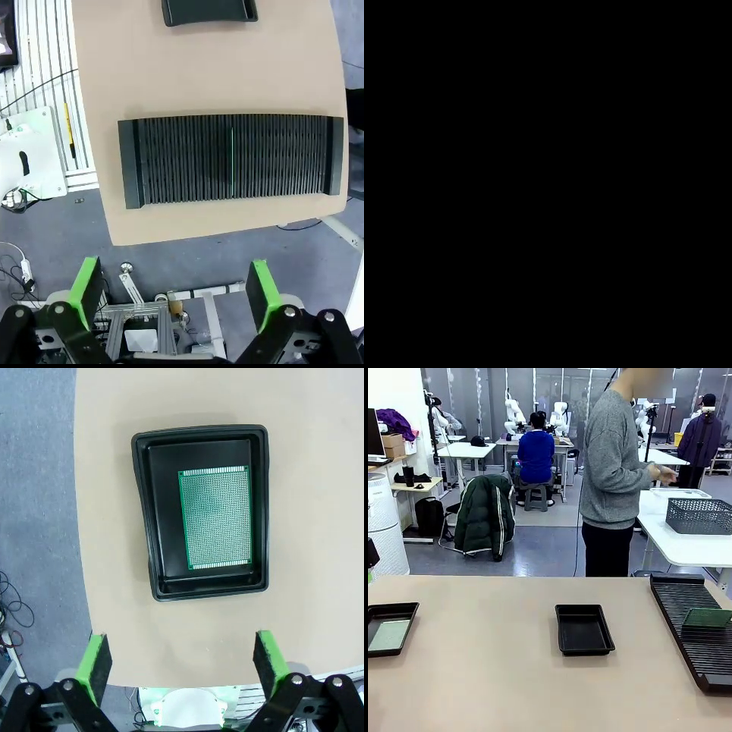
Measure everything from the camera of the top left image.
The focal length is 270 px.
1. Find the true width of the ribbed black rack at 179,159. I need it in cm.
About 17.6 cm
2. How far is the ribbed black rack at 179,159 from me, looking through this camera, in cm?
About 54.8 cm
